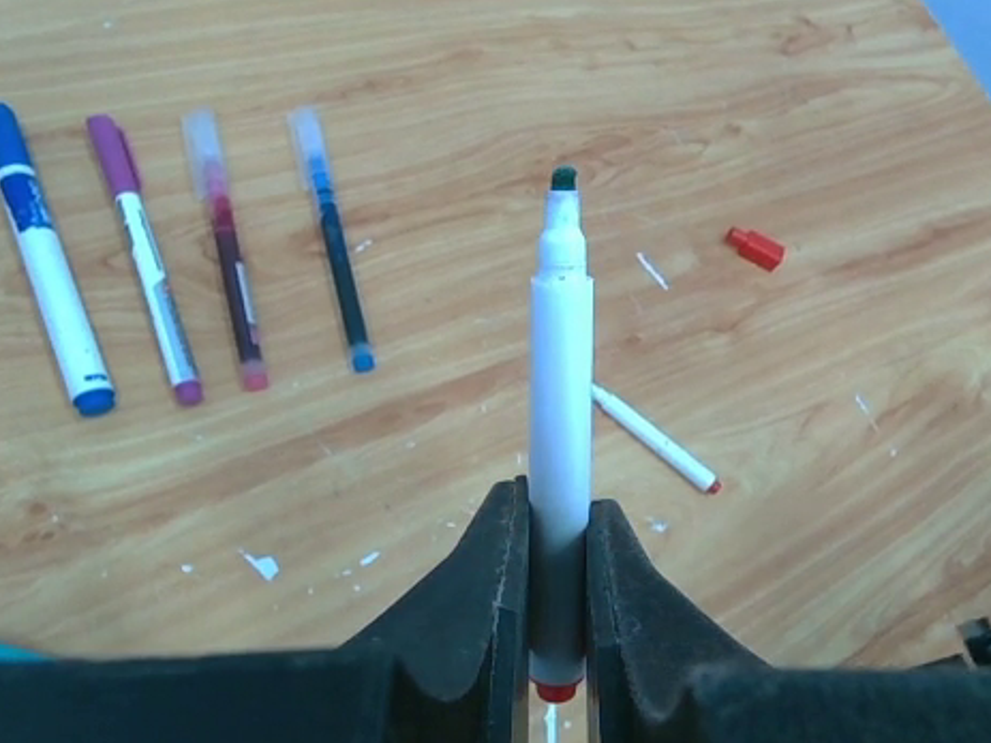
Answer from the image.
Judging from the image, the white pen at (563, 292) is about 7.9 centimetres long.
From the lens, the purple-capped pen at (108, 138) is about 36.6 centimetres away.
